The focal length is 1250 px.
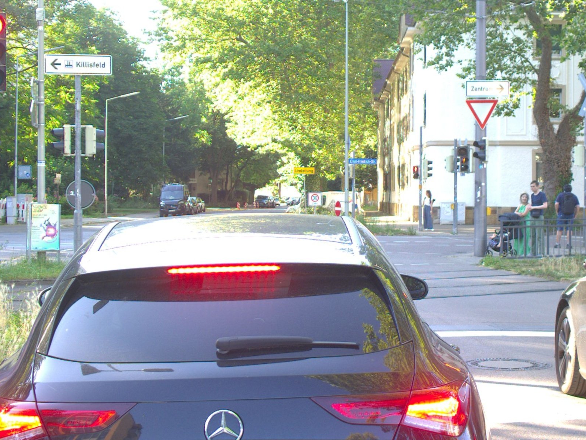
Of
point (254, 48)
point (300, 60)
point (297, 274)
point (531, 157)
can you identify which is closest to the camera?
point (297, 274)

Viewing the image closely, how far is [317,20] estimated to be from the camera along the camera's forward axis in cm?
6442

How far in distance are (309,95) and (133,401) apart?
193 feet

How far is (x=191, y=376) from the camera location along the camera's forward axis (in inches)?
145

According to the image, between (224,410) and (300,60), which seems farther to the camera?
(300,60)

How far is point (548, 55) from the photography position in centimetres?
4768

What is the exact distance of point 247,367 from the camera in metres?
3.88

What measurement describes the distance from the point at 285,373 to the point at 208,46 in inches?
2486

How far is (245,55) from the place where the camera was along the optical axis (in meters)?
62.6

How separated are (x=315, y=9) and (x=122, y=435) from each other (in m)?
67.5

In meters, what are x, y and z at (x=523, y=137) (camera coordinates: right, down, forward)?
(10.69, -3.81, 58.21)

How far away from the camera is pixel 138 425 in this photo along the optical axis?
12.0 ft

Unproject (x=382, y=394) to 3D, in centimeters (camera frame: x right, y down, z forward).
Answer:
(26, 51, 371)

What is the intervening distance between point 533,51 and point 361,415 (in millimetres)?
45670

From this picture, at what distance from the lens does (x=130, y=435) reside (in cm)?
367

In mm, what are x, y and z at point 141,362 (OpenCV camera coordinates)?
(-459, 428, 3807)

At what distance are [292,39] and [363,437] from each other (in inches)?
2366

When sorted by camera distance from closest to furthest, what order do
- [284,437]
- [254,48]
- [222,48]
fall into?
[284,437]
[254,48]
[222,48]

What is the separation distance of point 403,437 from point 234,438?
49 centimetres

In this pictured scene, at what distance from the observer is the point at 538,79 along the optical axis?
4796 centimetres

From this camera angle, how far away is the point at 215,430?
141 inches

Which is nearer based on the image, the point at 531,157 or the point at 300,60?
the point at 531,157

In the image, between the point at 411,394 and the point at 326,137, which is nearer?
the point at 411,394
